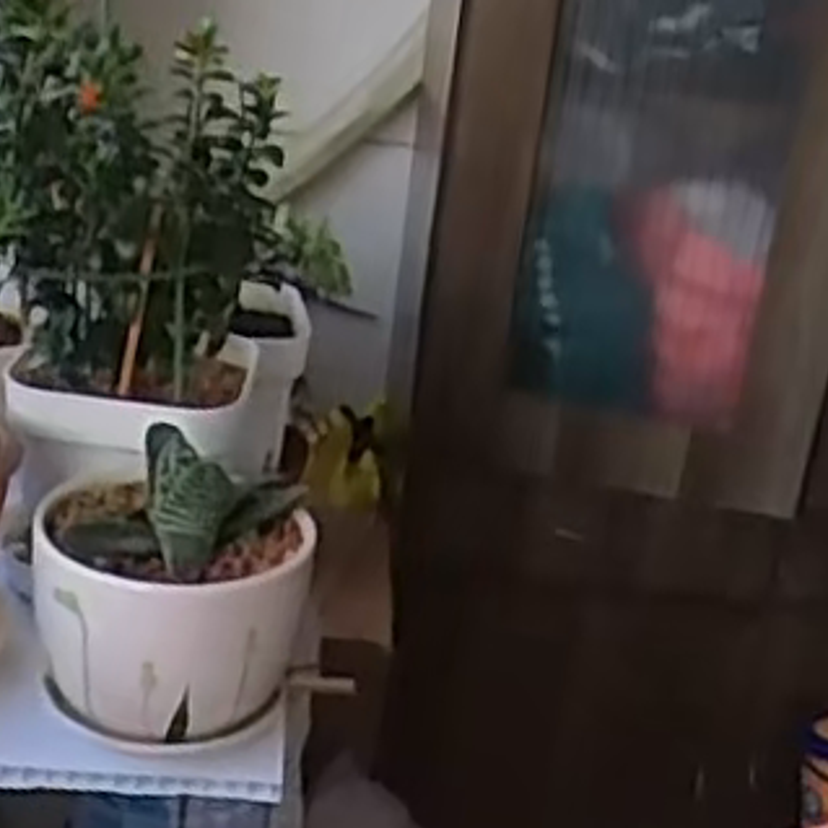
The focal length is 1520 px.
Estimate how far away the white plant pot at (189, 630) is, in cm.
80.8
